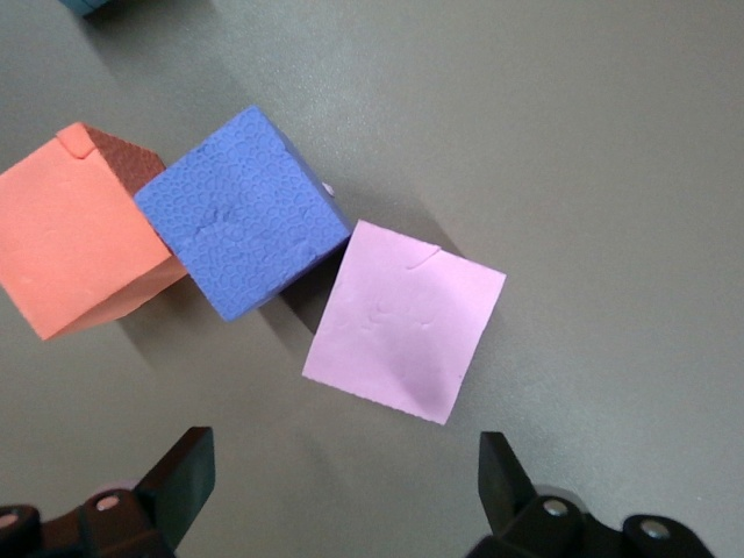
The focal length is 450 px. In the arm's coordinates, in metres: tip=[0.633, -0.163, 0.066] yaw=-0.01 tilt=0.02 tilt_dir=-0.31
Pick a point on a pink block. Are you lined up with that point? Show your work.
Pink block: at (406, 322)
Going straight down, the gripper lands at: (354, 390)
Offset right in the picture ≈ 0.023 m
Offset up in the picture ≈ 0.046 m
Picture right, in the arm's axes = (cos(yaw), sin(yaw)) = (cos(-0.01), sin(-0.01)) = (1.000, -0.010)
Picture up, in the arm's axes = (-sin(yaw), cos(yaw)) = (0.010, 1.000)
Move = offset right × picture right + offset up × picture up = 0.023 × (1.000, -0.010) + 0.046 × (0.010, 1.000) = (0.023, 0.046) m
Target = tip + move = (0.633, -0.163) + (0.023, 0.046) = (0.656, -0.117) m
Length of the move = √(0.023² + 0.046²) = 0.051 m
Lined up (within 0.02 m)? 0.051 ≥ 0.02, so no
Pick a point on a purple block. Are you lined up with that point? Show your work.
Purple block: at (243, 209)
Going straight down, the gripper lands at: (354, 390)
Offset right in the picture ≈ -0.037 m
Offset up in the picture ≈ 0.090 m
Picture right, in the arm's axes = (cos(yaw), sin(yaw)) = (cos(-0.01), sin(-0.01)) = (1.000, -0.010)
Picture up, in the arm's axes = (-sin(yaw), cos(yaw)) = (0.010, 1.000)
Move = offset right × picture right + offset up × picture up = -0.037 × (1.000, -0.010) + 0.090 × (0.010, 1.000) = (-0.036, 0.090) m
Target = tip + move = (0.633, -0.163) + (-0.036, 0.090) = (0.597, -0.073) m
Length of the move = √((-0.036)² + 0.090²) = 0.097 m
Lined up (within 0.02 m)? 0.097 ≥ 0.02, so no
